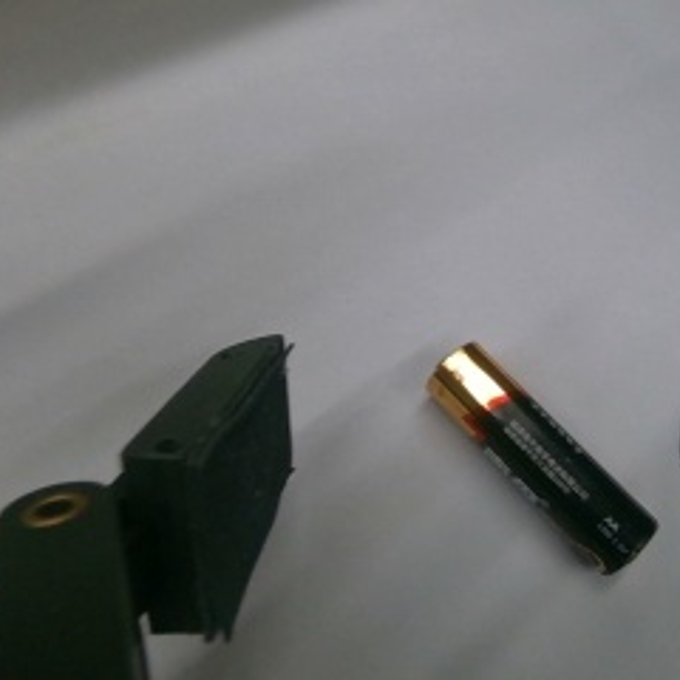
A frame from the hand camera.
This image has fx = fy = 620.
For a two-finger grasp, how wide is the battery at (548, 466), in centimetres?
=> Looks like 1.4 centimetres.
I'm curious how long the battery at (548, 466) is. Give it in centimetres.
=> Roughly 5.1 centimetres at its longest.
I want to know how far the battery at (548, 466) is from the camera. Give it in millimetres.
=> Depth: 116 millimetres.
